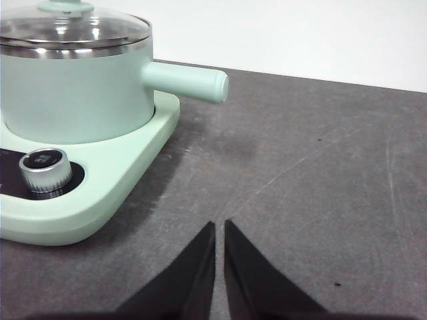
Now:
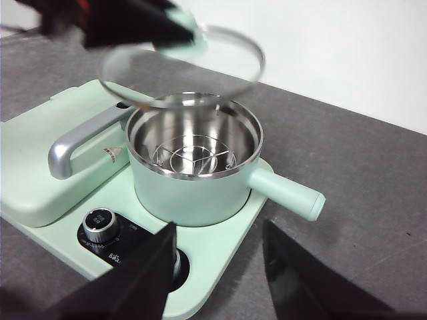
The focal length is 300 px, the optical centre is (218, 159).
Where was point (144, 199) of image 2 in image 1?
[15, 119]
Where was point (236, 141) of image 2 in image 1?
hidden
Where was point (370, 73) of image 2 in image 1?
[256, 29]
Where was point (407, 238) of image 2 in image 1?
[319, 142]
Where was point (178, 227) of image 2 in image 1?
[67, 145]
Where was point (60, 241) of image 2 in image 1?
out of view
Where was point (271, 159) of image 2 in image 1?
hidden
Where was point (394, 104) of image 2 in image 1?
[283, 55]
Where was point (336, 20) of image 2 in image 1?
out of view
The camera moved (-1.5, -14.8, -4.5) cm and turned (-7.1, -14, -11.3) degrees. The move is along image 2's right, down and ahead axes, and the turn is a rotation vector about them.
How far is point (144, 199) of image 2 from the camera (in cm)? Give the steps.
Match in image 1: (15, 119)
Lens distortion: small
Without the rotation = (15, 119) rotated by (7.1, 14, 11.3) degrees = (117, 58)
Shift in y = 58 - 199 = -141 px
Pixels from centre = 58 - 159 = -101 px
Depth = (focal length * move down - pixels from centre * move ahead) / shift = (300 * (-14.8) - (-101) * (-4.5)) / (-141) = (-4440 - 454.5) / (-141) = -4894.5 / (-141) = 34.7 cm
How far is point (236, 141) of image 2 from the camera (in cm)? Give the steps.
Match in image 1: hidden, so can't triangulate
Estimated depth ≈ 38.6 cm
